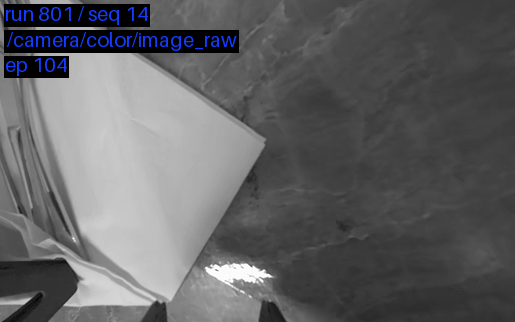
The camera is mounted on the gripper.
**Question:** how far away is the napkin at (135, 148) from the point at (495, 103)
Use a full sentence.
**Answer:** The real-world distance between the point at (495, 103) and the napkin at (135, 148) is approximately 4.5 inches.

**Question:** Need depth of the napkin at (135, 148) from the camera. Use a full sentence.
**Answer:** Measured from the camera, the napkin at (135, 148) is 4.2 inches away.

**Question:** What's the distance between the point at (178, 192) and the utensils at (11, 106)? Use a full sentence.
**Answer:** In the real scene, the point at (178, 192) and the utensils at (11, 106) are separated by 4.3 inches, point to point.

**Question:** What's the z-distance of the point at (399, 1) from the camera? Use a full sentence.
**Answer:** Looking through the camera, the point at (399, 1) is about 3.2 inches away.

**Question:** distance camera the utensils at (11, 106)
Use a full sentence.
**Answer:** The distance from the camera to the utensils at (11, 106) is 4.9 inches.

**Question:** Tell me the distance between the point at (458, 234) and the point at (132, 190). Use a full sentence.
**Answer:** Measured in 3D, the distance from the point at (458, 234) to the point at (132, 190) is 4.5 inches.

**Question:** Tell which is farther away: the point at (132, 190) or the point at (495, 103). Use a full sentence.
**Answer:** Checking the point at (132, 190) against the point at (495, 103), the farther from the camera turns out to be the point at (132, 190).

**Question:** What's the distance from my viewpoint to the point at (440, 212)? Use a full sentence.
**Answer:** Measured from the camera, the point at (440, 212) is 3.5 inches away.

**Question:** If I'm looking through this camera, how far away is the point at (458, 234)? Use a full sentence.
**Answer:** The point at (458, 234) sits 3.5 inches from the camera.

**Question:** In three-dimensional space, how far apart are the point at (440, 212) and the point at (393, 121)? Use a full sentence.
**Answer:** The direct distance between the point at (440, 212) and the point at (393, 121) works out to 1.1 inches.

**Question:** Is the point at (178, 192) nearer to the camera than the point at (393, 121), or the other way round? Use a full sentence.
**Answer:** The nearer to the camera, of the point at (393, 121) and the point at (178, 192), is the point at (393, 121).

